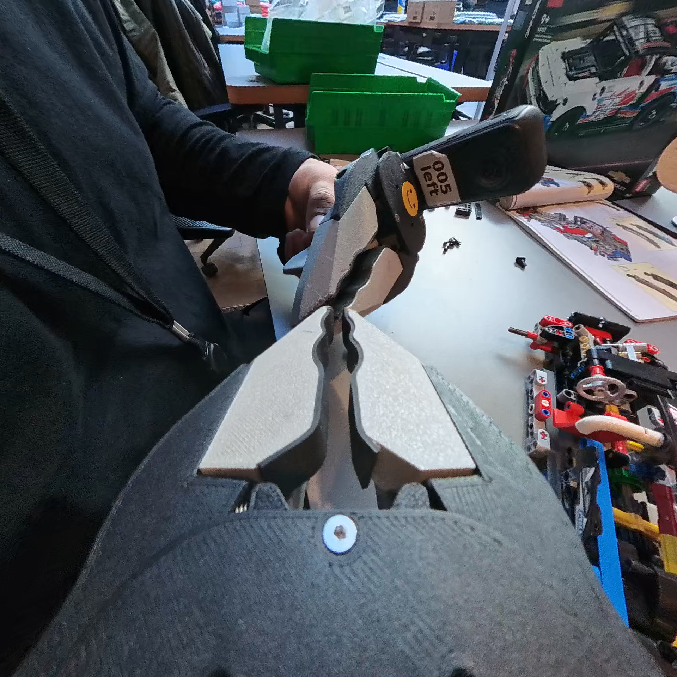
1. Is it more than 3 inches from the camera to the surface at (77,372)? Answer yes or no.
Yes.
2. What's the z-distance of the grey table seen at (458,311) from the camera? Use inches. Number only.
11.8
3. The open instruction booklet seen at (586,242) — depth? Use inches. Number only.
15.3
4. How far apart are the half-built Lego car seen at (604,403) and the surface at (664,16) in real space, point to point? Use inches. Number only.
24.9
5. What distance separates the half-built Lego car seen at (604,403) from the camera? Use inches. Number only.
8.0
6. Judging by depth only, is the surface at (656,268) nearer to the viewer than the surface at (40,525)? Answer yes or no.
No.
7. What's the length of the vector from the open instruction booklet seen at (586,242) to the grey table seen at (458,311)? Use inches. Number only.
9.9
